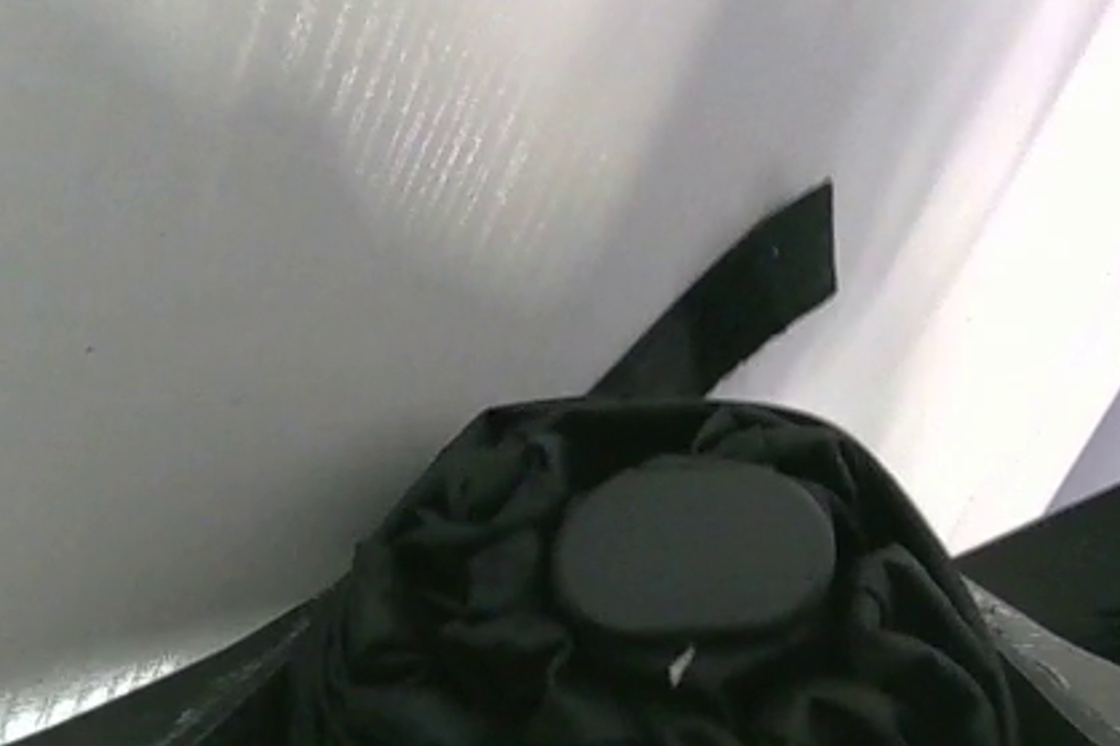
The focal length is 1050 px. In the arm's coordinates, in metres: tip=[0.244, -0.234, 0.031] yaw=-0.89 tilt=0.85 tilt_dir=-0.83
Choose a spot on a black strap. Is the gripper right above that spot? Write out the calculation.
Black strap: at (776, 276)
Spot straight below the gripper: (498, 479)
Gap right in the image: about 0.070 m
Gap up in the image: about -0.003 m
Image right, in the arm's axes = (cos(yaw), sin(yaw)) = (cos(-0.89), sin(-0.89)) = (0.629, -0.777)
Image up, in the arm's axes = (-sin(yaw), cos(yaw)) = (0.777, 0.629)
Move = gap right * image right + gap up * image up = 0.070 * (0.629, -0.777) + (-0.003) * (0.777, 0.629) = (0.042, -0.056) m
New position = tip + move = (0.244, -0.234) + (0.042, -0.056) = (0.286, -0.290) m
Length of the move = sqrt(0.042^2 + (-0.056)^2) = 0.070 m
Lined up (within 0.02 m)? 0.070 >= 0.02, so no
